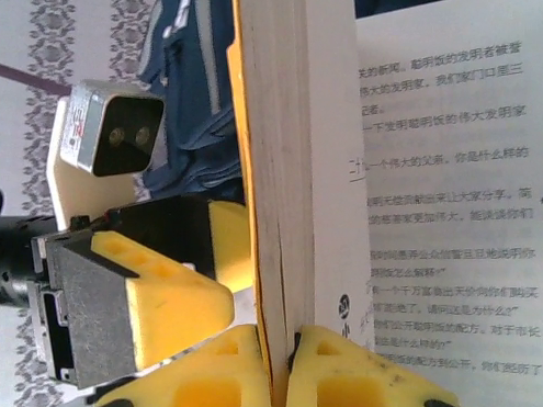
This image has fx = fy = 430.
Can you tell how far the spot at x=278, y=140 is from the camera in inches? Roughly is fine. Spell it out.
Three inches
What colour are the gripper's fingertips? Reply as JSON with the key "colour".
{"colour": "yellow"}
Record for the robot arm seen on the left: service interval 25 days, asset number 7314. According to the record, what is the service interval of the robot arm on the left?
The service interval of the robot arm on the left is 25 days.
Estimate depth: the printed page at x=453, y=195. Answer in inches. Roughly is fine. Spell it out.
Seven inches
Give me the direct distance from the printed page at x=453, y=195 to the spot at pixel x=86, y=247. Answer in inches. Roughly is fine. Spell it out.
Six inches
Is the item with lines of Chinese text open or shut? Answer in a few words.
open
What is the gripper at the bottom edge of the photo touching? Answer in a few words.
pages of a book
